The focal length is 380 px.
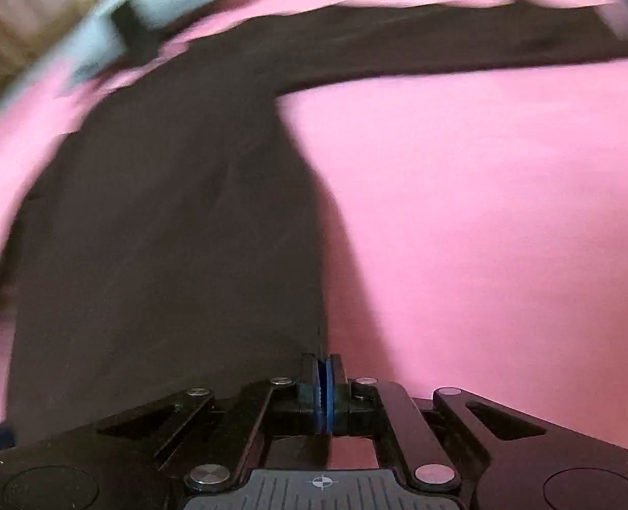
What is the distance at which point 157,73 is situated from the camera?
46.6 centimetres

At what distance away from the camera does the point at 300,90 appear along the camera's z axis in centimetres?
33.8

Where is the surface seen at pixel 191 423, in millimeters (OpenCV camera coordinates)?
(-27, 37, 76)

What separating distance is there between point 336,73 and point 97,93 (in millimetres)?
471

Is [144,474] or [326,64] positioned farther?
[326,64]

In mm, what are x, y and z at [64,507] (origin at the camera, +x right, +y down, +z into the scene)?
(-39, 39, 40)

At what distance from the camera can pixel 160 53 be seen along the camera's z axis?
0.513 metres

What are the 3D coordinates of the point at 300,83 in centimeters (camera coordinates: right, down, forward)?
(-1.3, -16.4, 33.9)

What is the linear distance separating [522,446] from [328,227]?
0.674 feet

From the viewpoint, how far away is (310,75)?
13.35 inches

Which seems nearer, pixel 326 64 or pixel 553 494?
pixel 553 494

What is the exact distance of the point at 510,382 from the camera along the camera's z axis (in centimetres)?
17.1

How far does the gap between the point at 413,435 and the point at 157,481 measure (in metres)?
0.049

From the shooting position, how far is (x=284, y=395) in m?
0.096

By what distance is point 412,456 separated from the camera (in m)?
0.061

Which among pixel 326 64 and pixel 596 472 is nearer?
pixel 596 472

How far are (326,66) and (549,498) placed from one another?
0.369 m

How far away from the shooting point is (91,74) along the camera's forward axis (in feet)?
1.837

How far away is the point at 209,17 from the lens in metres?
0.527

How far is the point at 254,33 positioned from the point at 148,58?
0.703 feet
